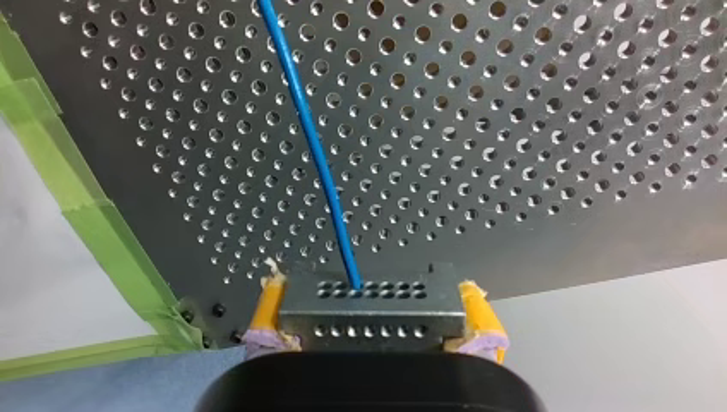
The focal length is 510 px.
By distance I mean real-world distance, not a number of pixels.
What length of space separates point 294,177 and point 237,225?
0.197 ft

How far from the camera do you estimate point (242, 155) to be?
33.3 cm

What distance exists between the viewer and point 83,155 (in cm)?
34.5

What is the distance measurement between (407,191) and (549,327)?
0.533 feet

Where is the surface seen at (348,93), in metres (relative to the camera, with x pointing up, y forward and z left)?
(0.074, 0.303, 0.010)

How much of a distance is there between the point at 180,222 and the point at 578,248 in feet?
0.905

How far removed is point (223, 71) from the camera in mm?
303

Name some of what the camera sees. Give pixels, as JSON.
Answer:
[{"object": "connector", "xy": [369, 297]}]

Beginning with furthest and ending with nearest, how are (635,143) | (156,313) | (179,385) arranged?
(179,385) > (156,313) > (635,143)

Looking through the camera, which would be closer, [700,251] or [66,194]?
[700,251]

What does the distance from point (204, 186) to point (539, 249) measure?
23.0 cm

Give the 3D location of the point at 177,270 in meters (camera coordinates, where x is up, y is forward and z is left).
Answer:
(-0.038, 0.395, 0.144)

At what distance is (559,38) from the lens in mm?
275

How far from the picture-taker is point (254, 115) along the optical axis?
0.317 metres

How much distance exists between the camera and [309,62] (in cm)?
29.5

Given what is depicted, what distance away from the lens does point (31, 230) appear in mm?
388

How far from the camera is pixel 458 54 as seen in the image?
284mm

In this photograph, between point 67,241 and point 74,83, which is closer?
point 74,83
